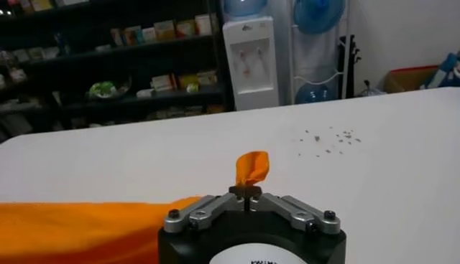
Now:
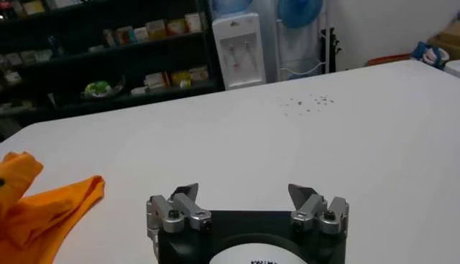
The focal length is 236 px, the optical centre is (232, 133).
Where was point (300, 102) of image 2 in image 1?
[318, 137]
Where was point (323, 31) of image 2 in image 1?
[343, 38]
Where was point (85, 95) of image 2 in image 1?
[89, 96]
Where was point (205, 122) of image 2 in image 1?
[200, 155]
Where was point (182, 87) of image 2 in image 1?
[189, 91]
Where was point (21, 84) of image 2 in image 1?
[26, 82]
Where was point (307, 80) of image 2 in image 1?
[326, 106]
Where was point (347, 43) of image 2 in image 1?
[368, 50]
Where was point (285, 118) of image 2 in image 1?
[299, 160]
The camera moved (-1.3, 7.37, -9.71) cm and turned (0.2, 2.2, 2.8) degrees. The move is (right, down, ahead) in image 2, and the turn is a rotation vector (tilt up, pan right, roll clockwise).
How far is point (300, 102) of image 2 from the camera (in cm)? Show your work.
Same point in image 1: (318, 137)
Lens distortion: small
Without the rotation = (318, 137) rotated by (-0.2, -2.2, -2.8) degrees = (308, 134)
Parallax in y = 134 - 102 = 32 px
Pixels from centre = 134 - 133 = 1 px
Depth = (focal length * move down - pixels from centre * move ahead) / parallax = (236 * 7.37 - 1 * (-9.71)) / 32 = (1739.32 - (-9.71)) / 32 = 1749.03 / 32 = 54.7 cm
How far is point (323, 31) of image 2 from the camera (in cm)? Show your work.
Same point in image 1: (343, 38)
Lens distortion: small
Without the rotation = (343, 38) rotated by (-0.2, -2.2, -2.8) degrees = (327, 36)
Parallax in y = 36 - 31 = 5 px, too small to triangulate
Estimated depth ≈ 172.7 cm
